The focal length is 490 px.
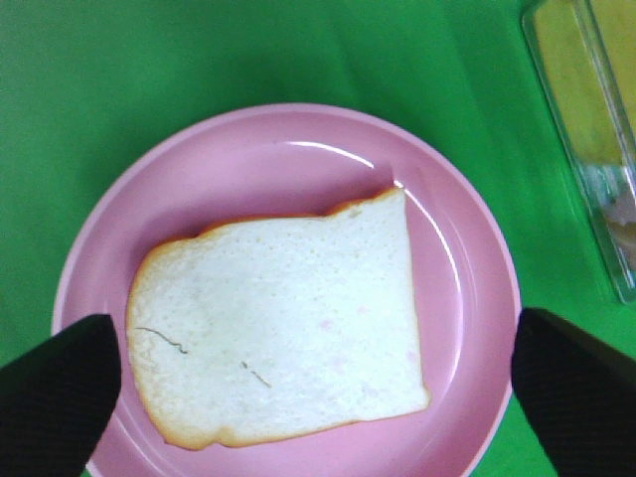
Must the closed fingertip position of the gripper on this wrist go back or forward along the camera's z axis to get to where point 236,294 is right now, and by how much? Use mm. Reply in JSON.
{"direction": "forward", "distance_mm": 103}

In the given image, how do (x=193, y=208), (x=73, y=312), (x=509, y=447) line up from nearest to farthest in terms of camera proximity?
(x=73, y=312)
(x=193, y=208)
(x=509, y=447)

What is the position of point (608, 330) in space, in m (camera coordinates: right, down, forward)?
(0.173, 0.067, 0.293)

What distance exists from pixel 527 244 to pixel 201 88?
0.639 ft

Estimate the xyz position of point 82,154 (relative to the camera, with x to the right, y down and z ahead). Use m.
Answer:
(-0.107, -0.029, 0.227)

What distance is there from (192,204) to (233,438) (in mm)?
110

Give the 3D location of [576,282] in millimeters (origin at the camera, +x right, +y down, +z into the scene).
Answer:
(151, 38, 286)

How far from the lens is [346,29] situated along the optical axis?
9.76 inches

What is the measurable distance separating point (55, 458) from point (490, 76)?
10.05 inches

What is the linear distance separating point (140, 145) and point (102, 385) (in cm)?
14.5

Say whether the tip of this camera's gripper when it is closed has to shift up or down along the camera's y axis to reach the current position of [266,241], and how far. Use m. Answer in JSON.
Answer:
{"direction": "up", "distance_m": 0.020}

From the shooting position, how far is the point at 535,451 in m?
0.286

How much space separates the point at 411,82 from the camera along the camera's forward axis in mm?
257

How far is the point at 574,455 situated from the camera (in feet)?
0.320

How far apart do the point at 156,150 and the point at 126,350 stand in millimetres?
93

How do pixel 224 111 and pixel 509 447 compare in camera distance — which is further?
pixel 509 447

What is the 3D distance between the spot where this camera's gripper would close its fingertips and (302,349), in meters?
0.114

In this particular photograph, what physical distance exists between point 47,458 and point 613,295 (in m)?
0.301

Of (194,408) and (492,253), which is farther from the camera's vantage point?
(492,253)

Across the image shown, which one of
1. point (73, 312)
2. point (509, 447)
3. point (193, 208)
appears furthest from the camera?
point (509, 447)

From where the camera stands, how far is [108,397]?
0.114 meters

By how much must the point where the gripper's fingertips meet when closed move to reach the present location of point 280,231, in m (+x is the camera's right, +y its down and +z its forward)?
(-0.016, -0.025, 0.105)

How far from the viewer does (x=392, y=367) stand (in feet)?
0.780

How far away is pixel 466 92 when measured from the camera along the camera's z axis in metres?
0.264

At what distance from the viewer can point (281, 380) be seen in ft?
0.755

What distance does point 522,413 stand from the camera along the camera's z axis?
282mm
